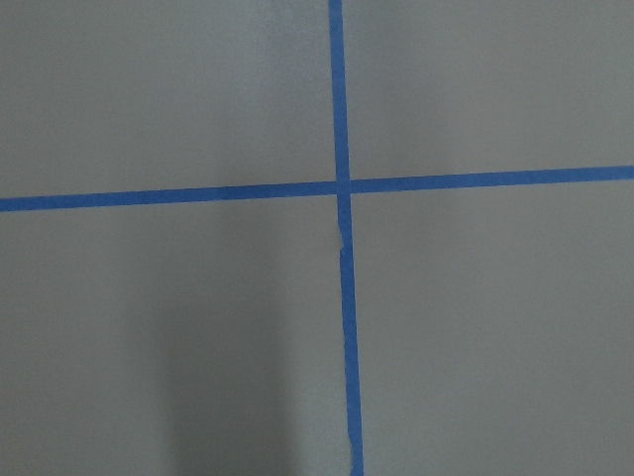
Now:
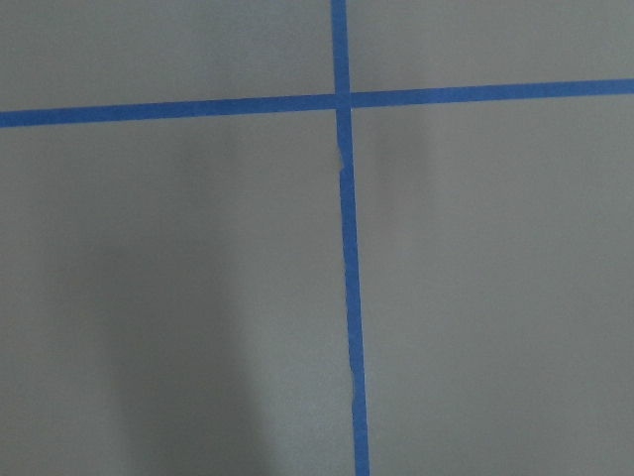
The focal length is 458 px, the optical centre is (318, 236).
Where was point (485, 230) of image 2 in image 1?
[478, 307]
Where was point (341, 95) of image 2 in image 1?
[341, 182]
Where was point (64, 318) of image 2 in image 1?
[87, 380]
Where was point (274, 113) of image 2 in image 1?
[282, 198]
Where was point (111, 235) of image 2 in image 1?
[133, 305]
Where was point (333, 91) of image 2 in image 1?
[334, 179]
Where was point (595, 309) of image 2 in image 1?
[592, 387]
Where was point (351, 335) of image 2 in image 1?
[349, 406]
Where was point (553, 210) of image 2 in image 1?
[544, 289]
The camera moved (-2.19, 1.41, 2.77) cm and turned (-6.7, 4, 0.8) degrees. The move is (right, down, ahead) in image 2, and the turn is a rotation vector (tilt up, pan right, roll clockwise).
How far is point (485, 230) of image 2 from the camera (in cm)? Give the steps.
Same point in image 1: (478, 307)
Lens distortion: small
Corrected for the turn = (478, 307) rotated by (6.7, -4, -0.8) degrees = (442, 250)
Parallax in x = 442 − 485 = -43 px
Pixels from centre = 442 − 318 = 124 px
Depth = (focal length × move right − pixels from centre × move ahead) / parallax = (458 × (-2.19) − 124 × 2.77) / (-43) = (-1003.02 − 343.48) / (-43) = -1346.5 / (-43) = 31.3 cm
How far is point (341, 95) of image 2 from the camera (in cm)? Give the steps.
Same point in image 1: (341, 182)
Lens distortion: small
Corrected for the turn = (341, 182) rotated by (6.7, -4, -0.8) degrees = (308, 127)
Parallax in x = 308 − 341 = -33 px
Pixels from centre = 308 − 318 = -10 px
Depth = (focal length × move right − pixels from centre × move ahead) / parallax = (458 × (-2.19) − (-10) × 2.77) / (-33) = (-1003.02 − (-27.7)) / (-33) = -975.32 / (-33) = 29.6 cm
